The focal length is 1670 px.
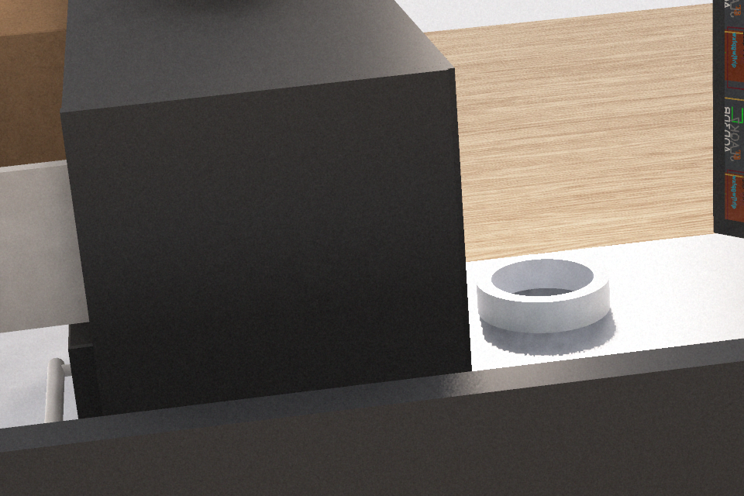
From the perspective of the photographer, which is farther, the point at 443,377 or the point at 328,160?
the point at 328,160

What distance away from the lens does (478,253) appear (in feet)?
12.047

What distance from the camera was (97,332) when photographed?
28.48 inches

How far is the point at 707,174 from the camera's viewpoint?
407.0 centimetres

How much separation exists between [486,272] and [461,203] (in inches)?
20.69

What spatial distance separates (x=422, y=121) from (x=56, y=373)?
0.424 m

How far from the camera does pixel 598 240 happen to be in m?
3.695

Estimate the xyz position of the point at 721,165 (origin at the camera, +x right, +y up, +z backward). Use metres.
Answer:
(0.230, 0.054, -1.100)

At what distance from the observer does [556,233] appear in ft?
12.324

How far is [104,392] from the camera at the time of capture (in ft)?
2.405

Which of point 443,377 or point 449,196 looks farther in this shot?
point 449,196

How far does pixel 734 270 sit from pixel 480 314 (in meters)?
0.208

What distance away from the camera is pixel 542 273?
127.9cm

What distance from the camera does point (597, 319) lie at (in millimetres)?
1215

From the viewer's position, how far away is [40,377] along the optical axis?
3.917 feet

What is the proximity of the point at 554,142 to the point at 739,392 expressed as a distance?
382.0 centimetres

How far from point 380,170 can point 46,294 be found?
0.155 metres

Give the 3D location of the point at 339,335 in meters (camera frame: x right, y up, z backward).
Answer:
(-0.014, -0.039, -0.742)

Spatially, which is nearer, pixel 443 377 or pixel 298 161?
pixel 443 377

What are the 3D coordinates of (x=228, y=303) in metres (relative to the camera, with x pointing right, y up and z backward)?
(-0.063, -0.024, -0.729)

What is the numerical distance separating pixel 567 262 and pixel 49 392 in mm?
429
